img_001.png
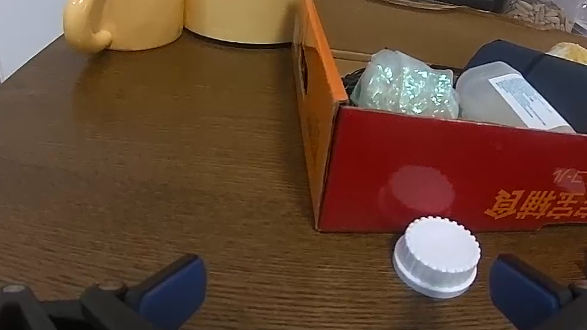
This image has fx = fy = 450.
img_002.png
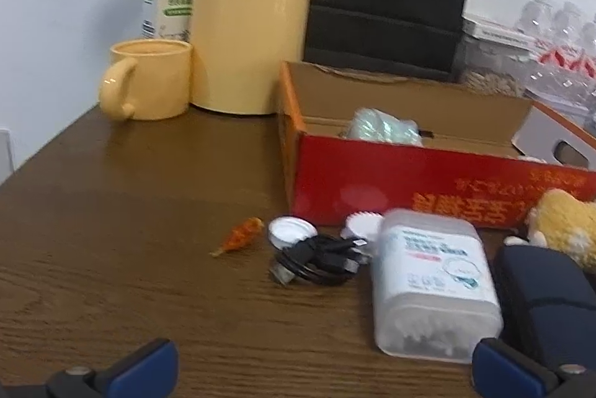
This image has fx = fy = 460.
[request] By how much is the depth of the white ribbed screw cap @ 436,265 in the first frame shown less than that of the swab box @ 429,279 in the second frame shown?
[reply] 44 mm.
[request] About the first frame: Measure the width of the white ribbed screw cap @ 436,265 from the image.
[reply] ~40 mm.
